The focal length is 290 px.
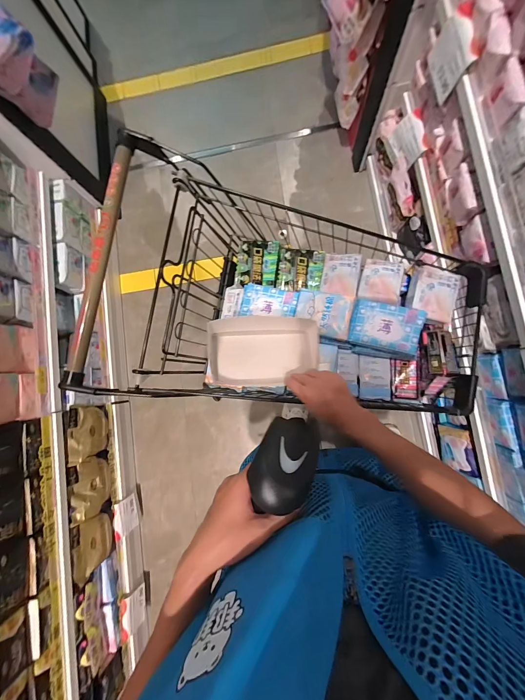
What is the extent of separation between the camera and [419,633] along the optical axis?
0.18 m

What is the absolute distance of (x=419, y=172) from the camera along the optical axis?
3.178 ft

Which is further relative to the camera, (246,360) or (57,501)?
(57,501)

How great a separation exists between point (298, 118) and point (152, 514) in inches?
85.49

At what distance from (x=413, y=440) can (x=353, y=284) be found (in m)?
0.97

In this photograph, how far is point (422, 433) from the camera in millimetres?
1180

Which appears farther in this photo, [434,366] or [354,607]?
[434,366]

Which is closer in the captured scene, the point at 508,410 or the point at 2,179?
the point at 508,410

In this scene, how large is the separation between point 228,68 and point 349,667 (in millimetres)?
2242

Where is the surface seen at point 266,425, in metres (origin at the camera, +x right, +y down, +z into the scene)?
(0.020, 0.366, 1.384)

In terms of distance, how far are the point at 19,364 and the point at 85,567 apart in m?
0.79

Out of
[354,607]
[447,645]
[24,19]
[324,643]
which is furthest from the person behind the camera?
[24,19]

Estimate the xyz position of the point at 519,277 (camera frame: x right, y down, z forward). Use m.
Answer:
(0.582, -0.164, 0.646)

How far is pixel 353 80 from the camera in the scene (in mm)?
1091

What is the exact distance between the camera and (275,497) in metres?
0.29

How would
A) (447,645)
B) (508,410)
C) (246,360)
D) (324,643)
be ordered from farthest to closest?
1. (508,410)
2. (246,360)
3. (324,643)
4. (447,645)

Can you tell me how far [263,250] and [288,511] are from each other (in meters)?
0.58

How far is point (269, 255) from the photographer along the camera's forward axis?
0.70m

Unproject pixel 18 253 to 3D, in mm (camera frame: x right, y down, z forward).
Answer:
(-856, -340, 1001)

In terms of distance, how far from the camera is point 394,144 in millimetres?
1037

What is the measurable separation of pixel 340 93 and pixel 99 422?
1.72m

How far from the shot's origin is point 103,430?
1.21m

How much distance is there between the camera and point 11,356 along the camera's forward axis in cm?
92.7
